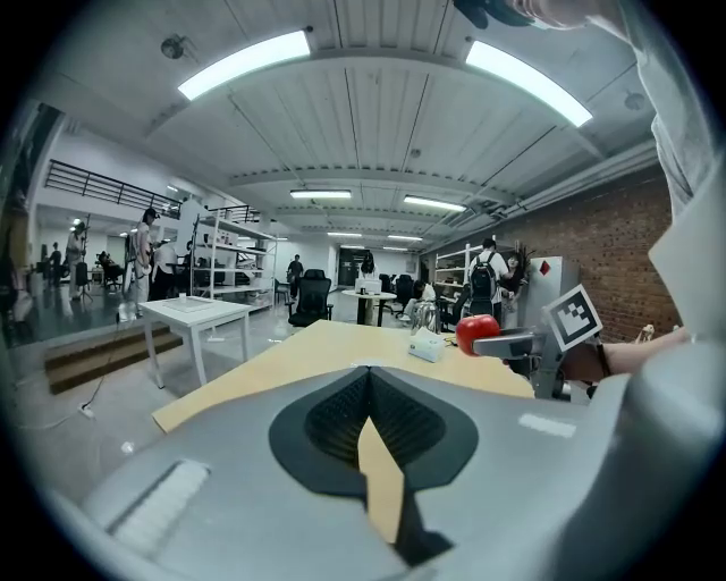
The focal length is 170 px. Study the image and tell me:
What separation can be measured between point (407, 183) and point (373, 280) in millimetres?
1734

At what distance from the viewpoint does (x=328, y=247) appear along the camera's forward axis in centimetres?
516.9

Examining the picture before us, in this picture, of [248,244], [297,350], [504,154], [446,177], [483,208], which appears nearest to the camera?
[297,350]

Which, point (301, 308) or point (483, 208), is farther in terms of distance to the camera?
point (483, 208)

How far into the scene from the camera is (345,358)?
0.63 meters

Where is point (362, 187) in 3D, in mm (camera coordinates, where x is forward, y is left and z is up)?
(3193, 65, 2013)

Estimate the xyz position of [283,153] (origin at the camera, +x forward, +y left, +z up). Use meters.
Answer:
(2.081, 1.267, 2.042)

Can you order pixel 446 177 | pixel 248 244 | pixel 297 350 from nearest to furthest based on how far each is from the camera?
pixel 297 350 < pixel 446 177 < pixel 248 244

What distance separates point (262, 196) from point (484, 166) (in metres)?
4.64

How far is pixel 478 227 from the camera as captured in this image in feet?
13.56

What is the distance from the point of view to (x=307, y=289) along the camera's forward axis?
242.7 centimetres

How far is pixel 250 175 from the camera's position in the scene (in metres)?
2.57

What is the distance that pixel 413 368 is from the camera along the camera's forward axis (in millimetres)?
581

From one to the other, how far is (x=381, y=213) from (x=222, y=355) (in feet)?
14.80

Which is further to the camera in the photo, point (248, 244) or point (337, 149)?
point (248, 244)

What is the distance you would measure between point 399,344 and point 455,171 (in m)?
2.88

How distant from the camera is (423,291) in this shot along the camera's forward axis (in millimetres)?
3591

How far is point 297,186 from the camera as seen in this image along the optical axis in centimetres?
317.2

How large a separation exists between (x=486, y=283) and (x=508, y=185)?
2086 mm

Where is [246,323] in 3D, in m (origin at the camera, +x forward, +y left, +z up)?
(1.210, 0.966, -0.305)

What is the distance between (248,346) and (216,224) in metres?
2.22

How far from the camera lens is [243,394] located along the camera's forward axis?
1.126ft

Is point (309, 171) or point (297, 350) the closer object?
point (297, 350)
